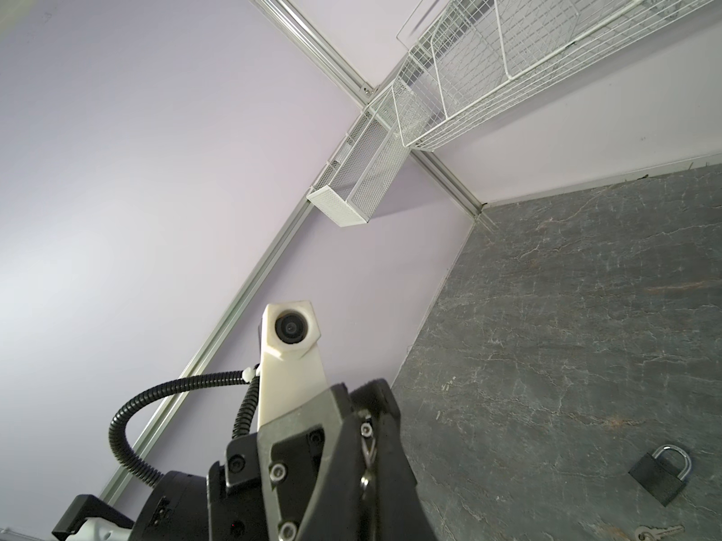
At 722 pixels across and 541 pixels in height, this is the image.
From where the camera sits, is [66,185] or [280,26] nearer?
[66,185]

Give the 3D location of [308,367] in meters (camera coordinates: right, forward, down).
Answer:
(-0.033, 0.197, 0.058)

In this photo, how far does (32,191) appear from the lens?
0.520 m

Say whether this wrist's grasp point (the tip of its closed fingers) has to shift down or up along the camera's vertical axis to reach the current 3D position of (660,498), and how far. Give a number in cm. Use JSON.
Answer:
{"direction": "down", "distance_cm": 15.6}

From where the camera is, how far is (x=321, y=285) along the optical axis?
70.0 centimetres

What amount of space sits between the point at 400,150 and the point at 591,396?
47.7 centimetres

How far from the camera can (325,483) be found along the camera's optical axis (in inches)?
2.69

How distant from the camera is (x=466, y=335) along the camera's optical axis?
2.010 feet

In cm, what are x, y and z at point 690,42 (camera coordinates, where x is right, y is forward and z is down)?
(40.1, 35.3, -26.1)

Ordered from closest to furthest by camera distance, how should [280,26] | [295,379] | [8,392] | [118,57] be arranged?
1. [295,379]
2. [8,392]
3. [118,57]
4. [280,26]

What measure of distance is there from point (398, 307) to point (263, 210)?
0.386 meters

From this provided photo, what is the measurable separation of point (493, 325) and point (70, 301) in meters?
0.759

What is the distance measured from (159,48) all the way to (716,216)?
0.934 m

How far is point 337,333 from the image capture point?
0.710 m

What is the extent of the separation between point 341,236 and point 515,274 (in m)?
0.380

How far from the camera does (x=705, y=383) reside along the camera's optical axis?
0.310 meters

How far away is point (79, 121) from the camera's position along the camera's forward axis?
542 millimetres

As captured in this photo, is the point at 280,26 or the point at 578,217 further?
the point at 280,26

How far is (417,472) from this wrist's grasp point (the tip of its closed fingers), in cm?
52.8

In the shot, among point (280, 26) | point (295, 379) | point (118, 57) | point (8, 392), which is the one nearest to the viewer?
point (295, 379)

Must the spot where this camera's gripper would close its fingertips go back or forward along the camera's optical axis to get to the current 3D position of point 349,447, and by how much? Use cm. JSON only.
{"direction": "back", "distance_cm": 1.7}

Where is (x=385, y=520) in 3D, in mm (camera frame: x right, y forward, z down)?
(5, 60, 45)

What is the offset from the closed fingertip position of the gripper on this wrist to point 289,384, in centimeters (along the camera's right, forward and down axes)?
(-4.4, 9.2, 1.8)

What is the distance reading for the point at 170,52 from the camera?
0.592 metres

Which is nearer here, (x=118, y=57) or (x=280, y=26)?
(x=118, y=57)

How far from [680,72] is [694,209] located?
169mm

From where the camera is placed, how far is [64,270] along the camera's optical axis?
1.760ft
